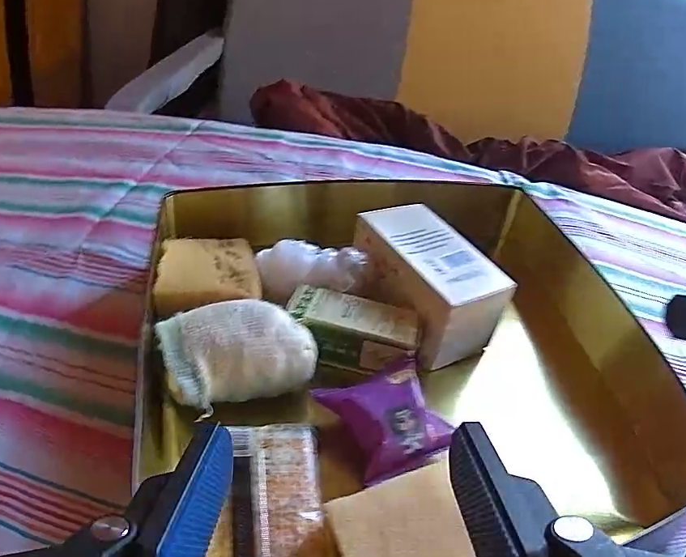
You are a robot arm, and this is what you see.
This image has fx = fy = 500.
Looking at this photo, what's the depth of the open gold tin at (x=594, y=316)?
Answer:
30 centimeters, roughly.
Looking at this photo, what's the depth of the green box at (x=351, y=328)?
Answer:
26 centimeters, roughly.
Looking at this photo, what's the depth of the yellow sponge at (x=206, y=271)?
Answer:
28 centimeters, roughly.
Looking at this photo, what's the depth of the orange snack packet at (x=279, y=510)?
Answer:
19 centimeters, roughly.
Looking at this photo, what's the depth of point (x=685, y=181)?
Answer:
67 centimeters, roughly.
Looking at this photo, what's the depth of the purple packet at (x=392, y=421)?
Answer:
21 centimeters, roughly.
